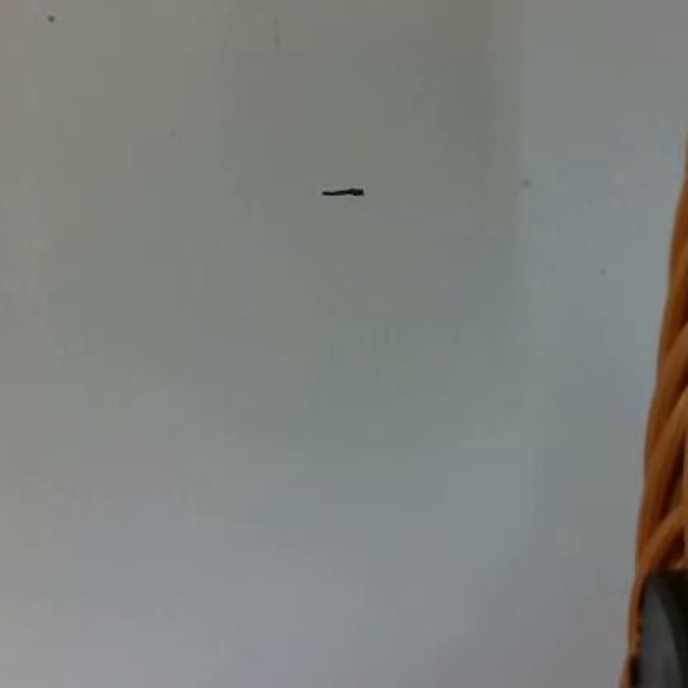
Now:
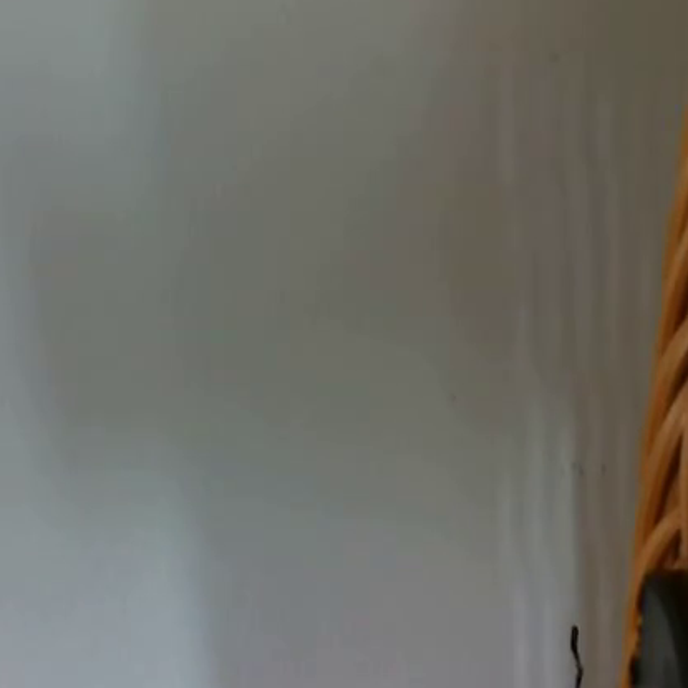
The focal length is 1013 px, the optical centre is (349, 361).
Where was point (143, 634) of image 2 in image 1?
out of view
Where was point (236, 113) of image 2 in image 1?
out of view
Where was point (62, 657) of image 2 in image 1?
out of view
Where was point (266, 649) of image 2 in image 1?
out of view
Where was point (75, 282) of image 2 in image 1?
out of view
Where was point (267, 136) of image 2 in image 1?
out of view
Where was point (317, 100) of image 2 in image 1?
out of view
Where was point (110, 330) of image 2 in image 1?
out of view
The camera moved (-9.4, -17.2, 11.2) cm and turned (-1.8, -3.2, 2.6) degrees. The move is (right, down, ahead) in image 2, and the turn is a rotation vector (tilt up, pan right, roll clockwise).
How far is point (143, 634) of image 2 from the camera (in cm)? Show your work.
Same point in image 1: out of view, so can't triangulate
Depth by eye ≈ 14.1 cm
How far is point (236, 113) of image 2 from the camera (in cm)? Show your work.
Same point in image 1: out of view, so can't triangulate
Depth by eye ≈ 13.0 cm
